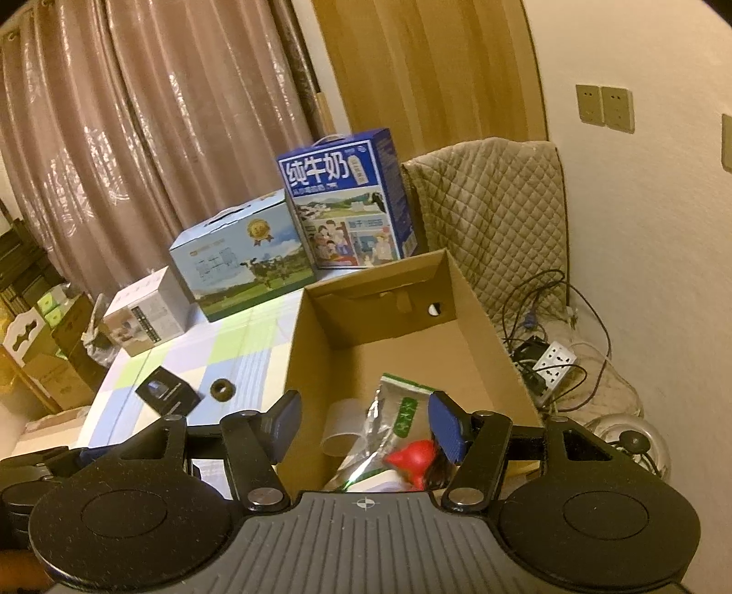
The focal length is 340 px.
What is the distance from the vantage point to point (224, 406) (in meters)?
0.517

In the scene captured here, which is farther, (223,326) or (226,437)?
(223,326)

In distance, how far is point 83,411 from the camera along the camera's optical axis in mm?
1037

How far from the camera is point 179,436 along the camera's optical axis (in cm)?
7.2

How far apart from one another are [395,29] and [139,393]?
2.951 ft

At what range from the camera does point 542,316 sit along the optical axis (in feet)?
2.950

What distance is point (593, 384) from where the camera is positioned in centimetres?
68.5

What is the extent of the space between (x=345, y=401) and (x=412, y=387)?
0.089 m

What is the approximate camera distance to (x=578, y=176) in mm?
664

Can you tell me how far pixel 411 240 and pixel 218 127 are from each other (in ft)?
3.937

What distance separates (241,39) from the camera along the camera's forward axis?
105.5 cm

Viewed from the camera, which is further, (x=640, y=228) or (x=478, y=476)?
(x=640, y=228)

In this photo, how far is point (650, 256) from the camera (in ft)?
1.675

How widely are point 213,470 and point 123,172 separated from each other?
5.240 ft

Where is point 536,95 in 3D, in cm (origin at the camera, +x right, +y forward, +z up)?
(42.6, 64.5, 55.3)

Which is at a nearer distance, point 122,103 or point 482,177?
point 482,177

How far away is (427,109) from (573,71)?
14.21 inches

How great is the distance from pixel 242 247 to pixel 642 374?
0.956 meters

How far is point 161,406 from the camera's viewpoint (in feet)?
1.597

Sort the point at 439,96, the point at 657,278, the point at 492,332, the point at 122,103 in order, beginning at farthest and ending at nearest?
the point at 122,103
the point at 439,96
the point at 657,278
the point at 492,332

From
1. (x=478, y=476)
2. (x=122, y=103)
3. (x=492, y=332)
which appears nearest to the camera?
(x=478, y=476)

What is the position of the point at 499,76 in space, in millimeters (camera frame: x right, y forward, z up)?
(315, 616, 569)

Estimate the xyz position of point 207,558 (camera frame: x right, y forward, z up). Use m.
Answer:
(-0.024, 0.038, -0.037)
